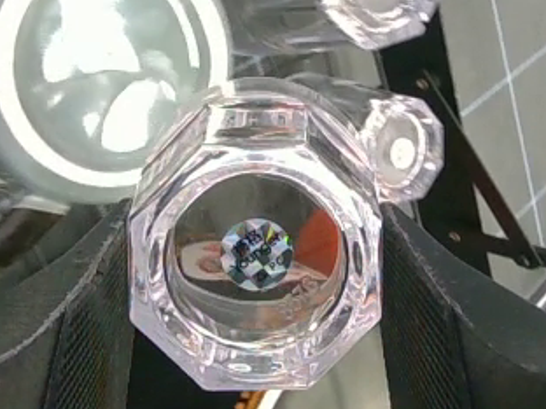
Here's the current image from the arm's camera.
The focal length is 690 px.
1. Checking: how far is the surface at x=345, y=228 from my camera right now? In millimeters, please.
132 mm.
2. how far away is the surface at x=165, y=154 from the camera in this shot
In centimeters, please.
Estimated at 13.9 cm.
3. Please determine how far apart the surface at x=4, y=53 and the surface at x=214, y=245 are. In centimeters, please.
Best guess: 8.5 cm.
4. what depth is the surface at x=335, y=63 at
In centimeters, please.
39.2 cm.
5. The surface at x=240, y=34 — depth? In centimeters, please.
The depth is 29.2 cm.
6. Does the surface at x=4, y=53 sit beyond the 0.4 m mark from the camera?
No.
